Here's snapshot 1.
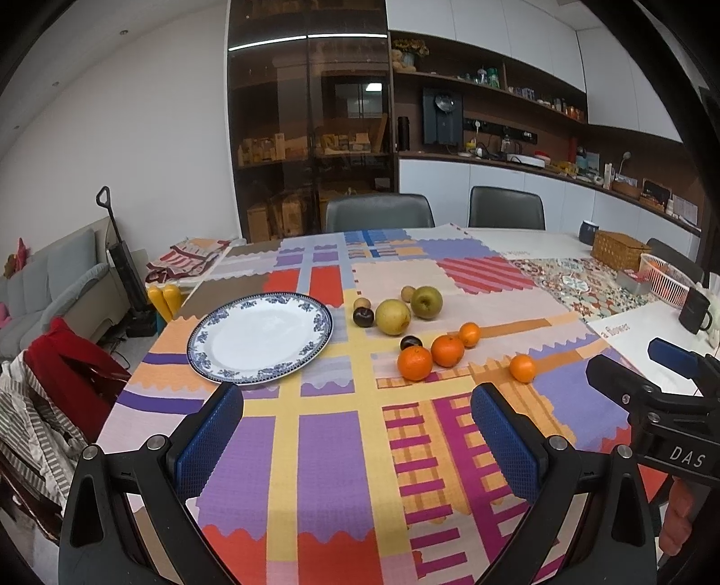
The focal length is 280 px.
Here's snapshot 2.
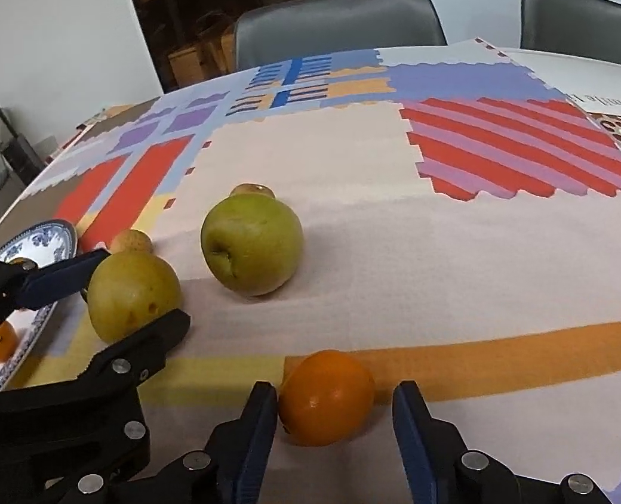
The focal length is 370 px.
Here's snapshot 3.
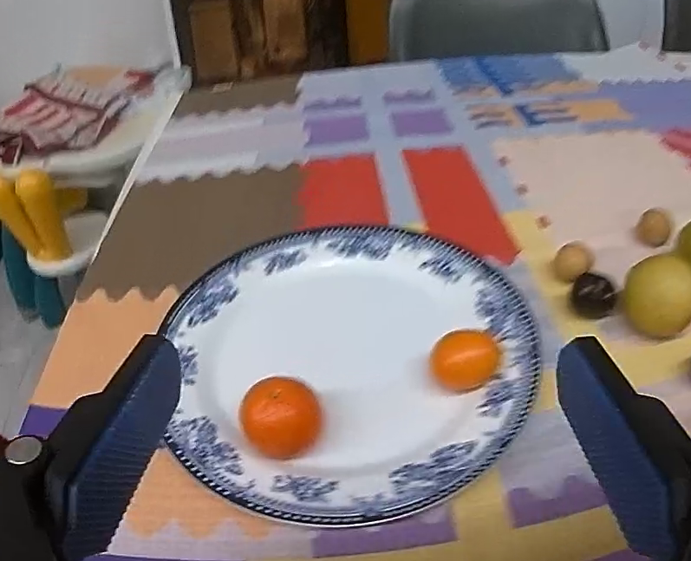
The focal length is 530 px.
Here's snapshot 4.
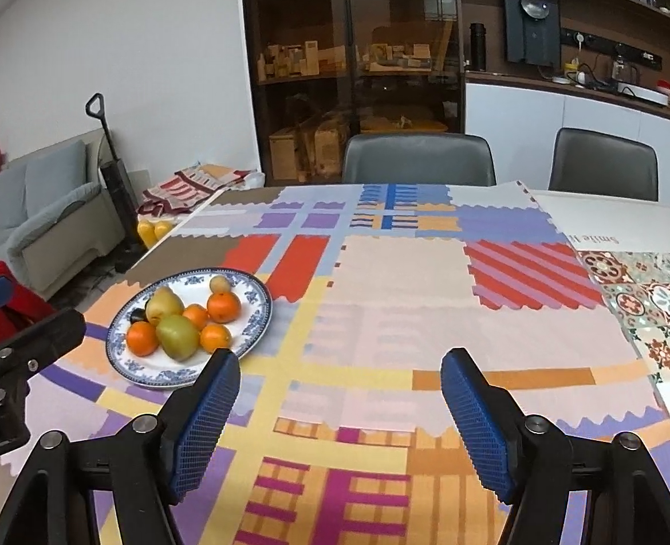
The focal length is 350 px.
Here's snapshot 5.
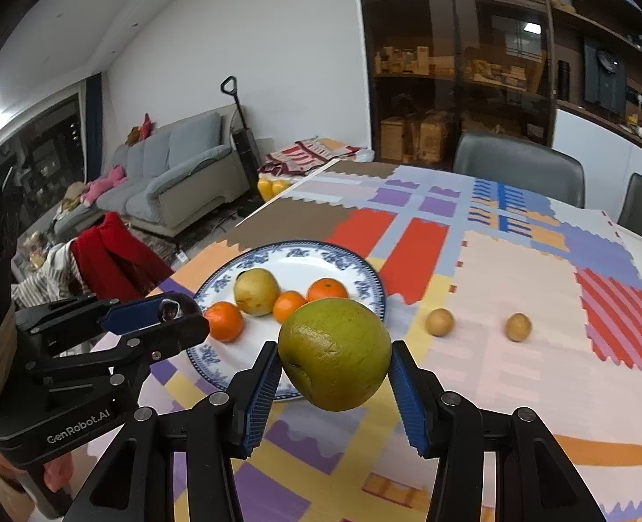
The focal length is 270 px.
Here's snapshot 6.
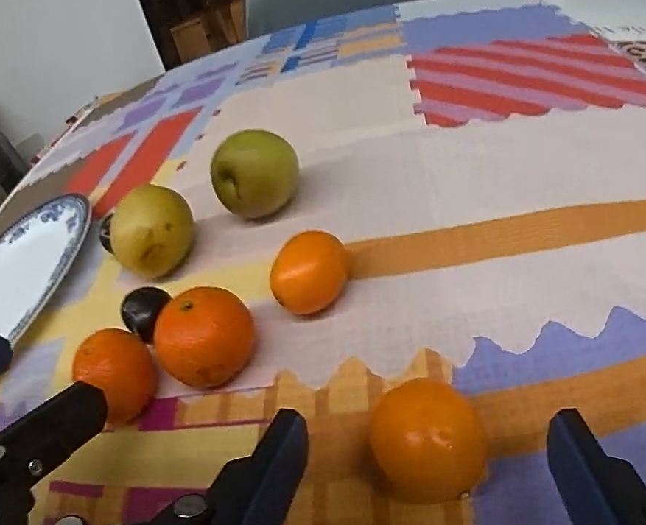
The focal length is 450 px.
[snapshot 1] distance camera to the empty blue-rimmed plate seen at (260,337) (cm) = 38.0
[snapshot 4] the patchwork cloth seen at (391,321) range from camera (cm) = 39.2
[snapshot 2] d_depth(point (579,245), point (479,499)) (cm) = 10.6
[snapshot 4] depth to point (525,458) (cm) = 6.7
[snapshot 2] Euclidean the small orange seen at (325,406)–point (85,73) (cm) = 190.1
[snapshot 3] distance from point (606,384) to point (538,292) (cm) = 24.8
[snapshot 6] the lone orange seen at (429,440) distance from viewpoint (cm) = 11.1
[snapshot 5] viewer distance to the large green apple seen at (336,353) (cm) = 9.0
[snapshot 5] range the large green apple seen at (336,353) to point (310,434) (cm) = 13.3
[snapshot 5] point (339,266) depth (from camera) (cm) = 31.7
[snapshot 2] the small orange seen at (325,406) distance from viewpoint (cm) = 10.6
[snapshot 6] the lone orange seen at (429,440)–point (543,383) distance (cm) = 5.2
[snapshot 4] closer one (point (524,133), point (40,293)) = point (524,133)
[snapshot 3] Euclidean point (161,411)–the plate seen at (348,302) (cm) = 23.0
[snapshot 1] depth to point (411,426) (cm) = 25.0
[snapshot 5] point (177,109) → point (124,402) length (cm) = 301.4
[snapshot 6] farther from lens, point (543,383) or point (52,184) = point (52,184)
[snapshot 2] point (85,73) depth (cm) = 136.5
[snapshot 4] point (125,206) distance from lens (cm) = 181.1
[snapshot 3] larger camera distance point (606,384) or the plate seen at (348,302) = plate seen at (348,302)
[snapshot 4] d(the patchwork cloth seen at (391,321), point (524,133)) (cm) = 108.3
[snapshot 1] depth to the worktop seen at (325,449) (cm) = 23.2
